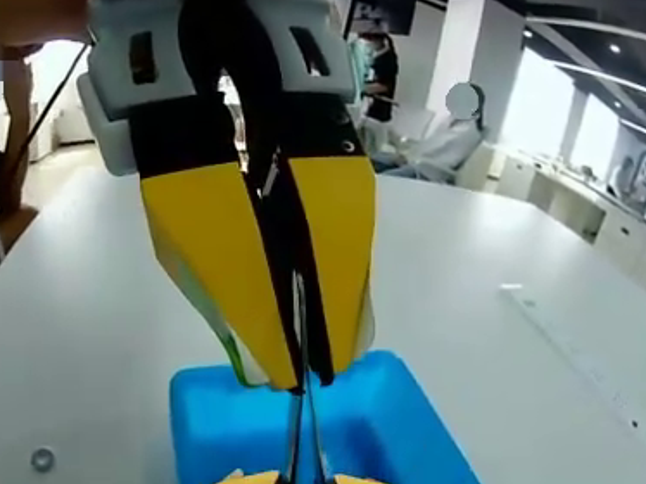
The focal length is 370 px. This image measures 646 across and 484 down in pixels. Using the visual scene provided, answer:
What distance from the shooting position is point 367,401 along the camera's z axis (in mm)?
195

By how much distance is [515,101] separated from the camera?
396.9cm

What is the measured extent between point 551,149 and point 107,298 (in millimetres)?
5567

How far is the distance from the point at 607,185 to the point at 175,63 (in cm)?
576.4

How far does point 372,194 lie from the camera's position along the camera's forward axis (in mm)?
81

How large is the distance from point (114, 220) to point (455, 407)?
417 millimetres

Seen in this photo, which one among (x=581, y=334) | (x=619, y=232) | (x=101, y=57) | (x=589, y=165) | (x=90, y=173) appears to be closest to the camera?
(x=101, y=57)

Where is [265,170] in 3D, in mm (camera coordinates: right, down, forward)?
(-14, -18, 88)

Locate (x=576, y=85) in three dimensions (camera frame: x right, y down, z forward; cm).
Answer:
(370.4, -253.6, 412.8)

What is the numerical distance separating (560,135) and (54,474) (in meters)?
5.83

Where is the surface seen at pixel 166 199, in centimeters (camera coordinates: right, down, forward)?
(-3.0, -0.9, 6.6)

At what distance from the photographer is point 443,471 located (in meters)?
0.14

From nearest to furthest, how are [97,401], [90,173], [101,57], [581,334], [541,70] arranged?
[101,57]
[97,401]
[581,334]
[90,173]
[541,70]

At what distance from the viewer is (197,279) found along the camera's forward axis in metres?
0.06

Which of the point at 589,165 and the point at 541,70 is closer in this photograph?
the point at 541,70

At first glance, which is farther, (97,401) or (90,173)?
(90,173)

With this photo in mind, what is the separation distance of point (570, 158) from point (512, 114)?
148.6cm

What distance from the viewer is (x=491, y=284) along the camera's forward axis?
1.383ft

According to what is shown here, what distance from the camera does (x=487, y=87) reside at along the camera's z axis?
371.5 cm

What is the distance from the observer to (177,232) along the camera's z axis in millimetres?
65

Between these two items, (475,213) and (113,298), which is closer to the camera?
(113,298)

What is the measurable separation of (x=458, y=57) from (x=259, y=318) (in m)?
4.49

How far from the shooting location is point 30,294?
0.25 meters
